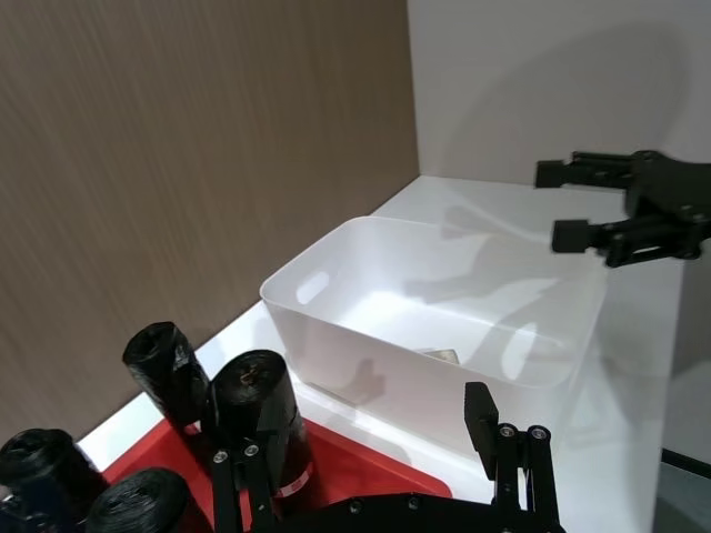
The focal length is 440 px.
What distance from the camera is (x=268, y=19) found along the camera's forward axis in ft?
1.822

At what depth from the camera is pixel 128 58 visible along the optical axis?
428 millimetres

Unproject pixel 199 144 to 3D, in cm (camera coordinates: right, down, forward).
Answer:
(-18.5, -13.6, 51.1)

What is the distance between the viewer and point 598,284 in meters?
0.381

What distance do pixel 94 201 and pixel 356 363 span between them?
0.300 metres

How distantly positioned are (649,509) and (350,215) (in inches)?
22.76

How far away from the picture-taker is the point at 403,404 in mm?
387

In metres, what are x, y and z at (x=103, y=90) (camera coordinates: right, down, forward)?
(-0.243, -0.163, 0.416)

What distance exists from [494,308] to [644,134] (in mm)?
427

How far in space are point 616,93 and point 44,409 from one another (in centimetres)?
85.4

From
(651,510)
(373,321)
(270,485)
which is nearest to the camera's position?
(270,485)

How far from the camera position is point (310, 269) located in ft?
1.645

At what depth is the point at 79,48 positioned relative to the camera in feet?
1.290

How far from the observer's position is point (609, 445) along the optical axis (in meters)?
0.353

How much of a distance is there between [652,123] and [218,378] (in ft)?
2.392

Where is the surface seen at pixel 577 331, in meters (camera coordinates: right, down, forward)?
(0.222, 0.071, 0.438)

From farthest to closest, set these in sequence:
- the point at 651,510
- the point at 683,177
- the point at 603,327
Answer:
the point at 603,327
the point at 651,510
the point at 683,177

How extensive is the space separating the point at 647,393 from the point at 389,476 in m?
0.253

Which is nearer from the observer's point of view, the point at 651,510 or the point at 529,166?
the point at 651,510

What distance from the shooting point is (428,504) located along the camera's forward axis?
0.130m

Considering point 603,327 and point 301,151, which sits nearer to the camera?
point 603,327

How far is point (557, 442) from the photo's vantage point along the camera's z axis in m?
0.363

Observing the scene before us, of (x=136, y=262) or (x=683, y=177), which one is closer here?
(x=683, y=177)
